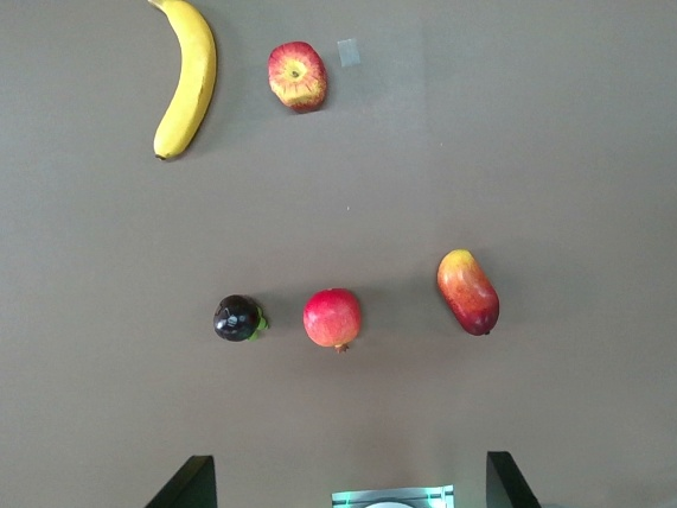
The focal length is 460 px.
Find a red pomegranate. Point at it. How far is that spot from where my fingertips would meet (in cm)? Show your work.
Where the fingertips would meet: at (354, 463), depth ~ 16.4 cm
Red pomegranate: at (332, 317), depth ~ 58.9 cm
Forward = object depth - fingertip depth = 58.9 - 16.4 = 42.5 cm
Right of the fingertips ~ -5.4 cm
Down from the fingertips ~ -2.7 cm
Straight-line distance = sqrt(forward**2 + right**2 + down**2) = sqrt(42.5**2 + (-5.4)**2 + (-2.7)**2) = 42.9 cm
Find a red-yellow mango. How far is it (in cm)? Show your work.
Pixel: (467, 293)
Edges: (444, 255), (491, 328)
Span in pixels = sqrt((491 - 444)**2 + (328 - 255)**2) = 87 px
Actual span ~ 11.5 cm
Distance = focal length * actual span / span in pixels = 460 * 11.5 / 87 = 60.8 cm
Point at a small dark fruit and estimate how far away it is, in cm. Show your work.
Pixel: (237, 317)
Edges: (222, 338), (252, 299)
Span in pixels = sqrt((252 - 222)**2 + (338 - 299)**2) = 49 px
Actual span ~ 6.3 cm
Distance = focal length * actual span / span in pixels = 460 * 6.3 / 49 = 59.1 cm
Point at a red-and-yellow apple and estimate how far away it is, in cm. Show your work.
Pixel: (298, 76)
Edges: (268, 79), (326, 75)
Span in pixels = sqrt((326 - 268)**2 + (79 - 75)**2) = 58 px
Actual span ~ 6.7 cm
Distance = focal length * actual span / span in pixels = 460 * 6.7 / 58 = 53.1 cm
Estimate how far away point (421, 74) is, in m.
0.57
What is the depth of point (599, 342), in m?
0.67
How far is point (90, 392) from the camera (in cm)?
69.7
